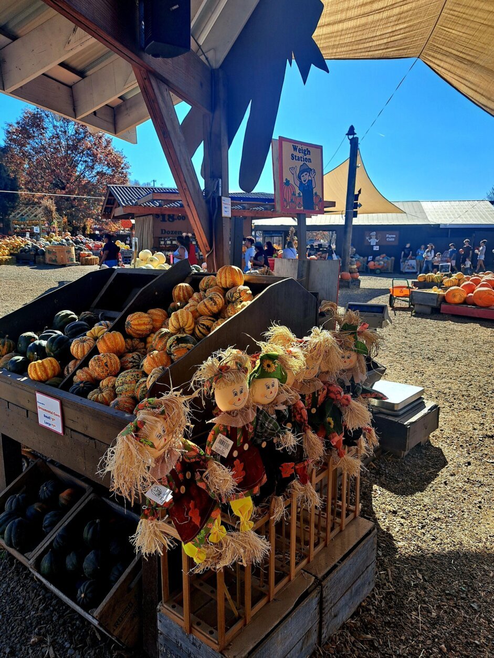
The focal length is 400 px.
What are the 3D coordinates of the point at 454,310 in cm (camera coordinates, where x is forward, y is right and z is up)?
(1027, 526, 46)

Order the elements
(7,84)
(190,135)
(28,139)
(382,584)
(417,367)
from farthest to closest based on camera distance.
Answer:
1. (28,139)
2. (417,367)
3. (190,135)
4. (7,84)
5. (382,584)

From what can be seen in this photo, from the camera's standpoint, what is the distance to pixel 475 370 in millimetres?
6105

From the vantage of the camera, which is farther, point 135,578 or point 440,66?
point 440,66

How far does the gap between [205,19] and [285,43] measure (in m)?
0.85

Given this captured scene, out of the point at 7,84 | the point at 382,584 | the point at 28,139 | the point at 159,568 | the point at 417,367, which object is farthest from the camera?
the point at 28,139

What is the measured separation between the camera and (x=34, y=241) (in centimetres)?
2492

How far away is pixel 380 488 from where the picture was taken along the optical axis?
328 cm

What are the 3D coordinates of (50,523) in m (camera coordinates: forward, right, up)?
(2.48, -1.20, -1.19)

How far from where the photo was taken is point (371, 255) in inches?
1161

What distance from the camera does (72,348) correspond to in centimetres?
287

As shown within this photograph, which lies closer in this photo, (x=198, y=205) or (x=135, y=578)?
(x=135, y=578)

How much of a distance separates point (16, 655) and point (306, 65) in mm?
4880

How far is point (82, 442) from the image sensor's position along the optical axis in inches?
87.7

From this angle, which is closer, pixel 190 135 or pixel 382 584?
pixel 382 584

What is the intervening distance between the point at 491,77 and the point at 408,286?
26.0 ft

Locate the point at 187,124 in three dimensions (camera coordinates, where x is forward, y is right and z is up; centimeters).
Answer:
(491, -72, 248)

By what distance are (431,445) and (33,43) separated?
520cm

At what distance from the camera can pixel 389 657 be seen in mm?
1928

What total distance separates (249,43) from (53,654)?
5.00 metres

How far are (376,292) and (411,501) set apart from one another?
1281 cm

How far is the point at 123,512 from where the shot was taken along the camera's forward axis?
239cm

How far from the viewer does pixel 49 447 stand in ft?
8.08
